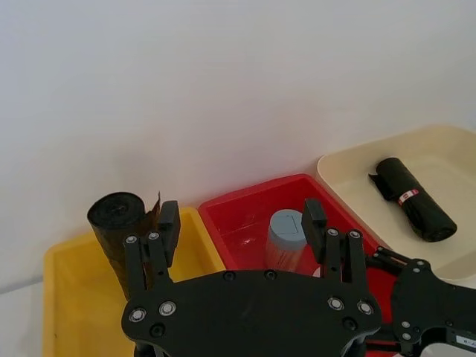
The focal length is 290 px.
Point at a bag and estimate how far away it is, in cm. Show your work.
Pixel: (413, 198)
Opposite edges: (378, 163), (444, 239)
Span in the image = √((444 − 378)² + (239 − 163)²) = 101 px
Actual span ≈ 17.6 cm
Distance = focal length × actual span ÷ span in the image = 290 × 17.6 ÷ 101 = 50.5 cm
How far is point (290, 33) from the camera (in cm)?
34.5
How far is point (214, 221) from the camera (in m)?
0.44
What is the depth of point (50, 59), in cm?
25.4
